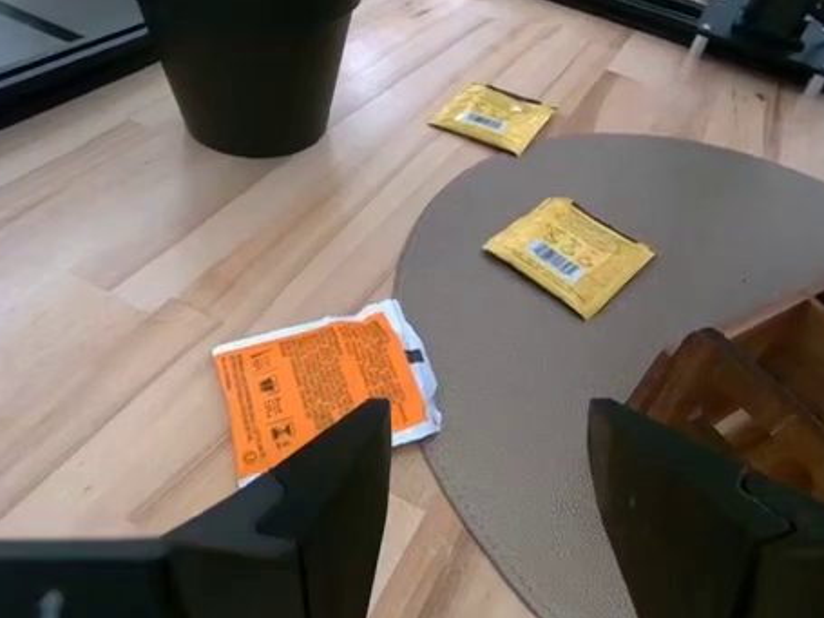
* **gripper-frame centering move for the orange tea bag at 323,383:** 5.4 cm to the left and 4.0 cm down
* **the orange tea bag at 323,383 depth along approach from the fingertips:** 10.3 cm
